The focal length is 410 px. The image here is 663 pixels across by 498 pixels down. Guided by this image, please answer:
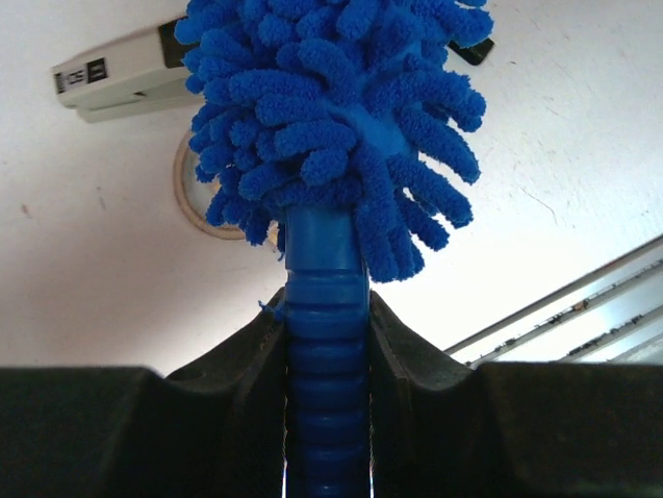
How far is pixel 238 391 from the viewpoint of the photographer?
0.209ft

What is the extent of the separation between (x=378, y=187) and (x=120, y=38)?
283 mm

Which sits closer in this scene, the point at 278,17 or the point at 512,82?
the point at 278,17

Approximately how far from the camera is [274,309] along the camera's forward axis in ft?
0.402

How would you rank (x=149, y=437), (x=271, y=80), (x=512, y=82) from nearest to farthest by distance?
(x=149, y=437)
(x=271, y=80)
(x=512, y=82)

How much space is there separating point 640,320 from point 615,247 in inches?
2.30

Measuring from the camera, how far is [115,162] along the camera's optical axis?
0.296 meters

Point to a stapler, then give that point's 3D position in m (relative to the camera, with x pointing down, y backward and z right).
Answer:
(115, 72), at (-0.110, -0.252, -0.134)

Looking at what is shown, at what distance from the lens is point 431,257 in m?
0.300

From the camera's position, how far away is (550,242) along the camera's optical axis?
30.0 cm

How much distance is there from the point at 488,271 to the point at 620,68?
0.578ft

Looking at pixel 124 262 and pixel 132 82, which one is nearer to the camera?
pixel 132 82

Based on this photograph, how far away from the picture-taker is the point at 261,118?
103 millimetres

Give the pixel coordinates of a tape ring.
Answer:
(198, 202)

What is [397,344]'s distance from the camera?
0.095 m

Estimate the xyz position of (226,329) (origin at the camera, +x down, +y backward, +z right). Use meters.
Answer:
(0.059, -0.301, -0.077)

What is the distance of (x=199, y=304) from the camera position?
11.82 inches

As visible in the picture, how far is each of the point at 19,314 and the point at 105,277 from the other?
0.070 metres

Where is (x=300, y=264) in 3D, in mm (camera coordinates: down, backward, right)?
(4, -115, -9)
